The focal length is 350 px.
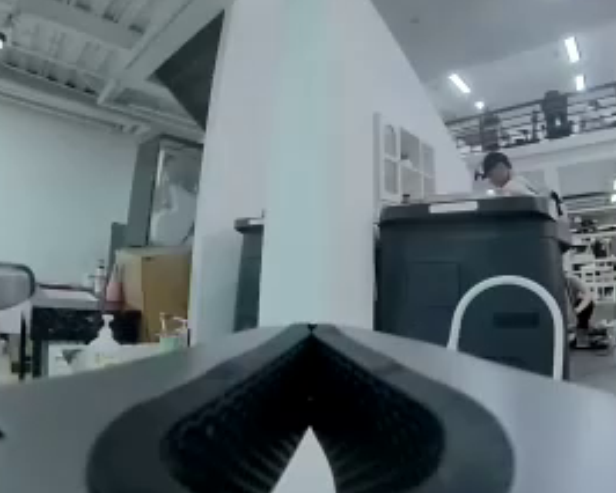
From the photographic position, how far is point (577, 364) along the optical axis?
2.441 meters

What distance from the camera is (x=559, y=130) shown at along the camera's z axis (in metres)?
4.662

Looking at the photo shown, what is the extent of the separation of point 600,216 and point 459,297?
5508 millimetres

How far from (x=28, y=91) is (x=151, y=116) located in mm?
1369

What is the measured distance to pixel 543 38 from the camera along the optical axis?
445.8cm

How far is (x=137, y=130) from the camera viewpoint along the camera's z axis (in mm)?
3869

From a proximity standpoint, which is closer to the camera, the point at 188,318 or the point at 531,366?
the point at 531,366

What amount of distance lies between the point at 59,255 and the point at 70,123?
148.3 cm

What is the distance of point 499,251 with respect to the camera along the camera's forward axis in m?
0.875

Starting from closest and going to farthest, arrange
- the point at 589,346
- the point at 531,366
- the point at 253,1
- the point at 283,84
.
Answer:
1. the point at 531,366
2. the point at 283,84
3. the point at 253,1
4. the point at 589,346

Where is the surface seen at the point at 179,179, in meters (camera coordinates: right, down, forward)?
(-0.969, -0.477, 2.501)

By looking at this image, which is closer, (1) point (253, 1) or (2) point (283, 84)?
(2) point (283, 84)

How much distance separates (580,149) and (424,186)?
142.18 inches

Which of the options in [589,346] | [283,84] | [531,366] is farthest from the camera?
[589,346]

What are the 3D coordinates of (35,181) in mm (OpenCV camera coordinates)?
(-2915, -548, 3169)

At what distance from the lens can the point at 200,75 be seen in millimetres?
2629

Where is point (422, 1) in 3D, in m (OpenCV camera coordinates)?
(1.767, -3.640, 4.240)

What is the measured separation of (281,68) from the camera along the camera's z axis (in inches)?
39.10

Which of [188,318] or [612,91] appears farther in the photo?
[612,91]

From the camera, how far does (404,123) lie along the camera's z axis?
275.6cm

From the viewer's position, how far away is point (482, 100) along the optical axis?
556.4 centimetres

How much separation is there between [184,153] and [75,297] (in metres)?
1.283

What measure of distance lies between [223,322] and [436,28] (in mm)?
5480
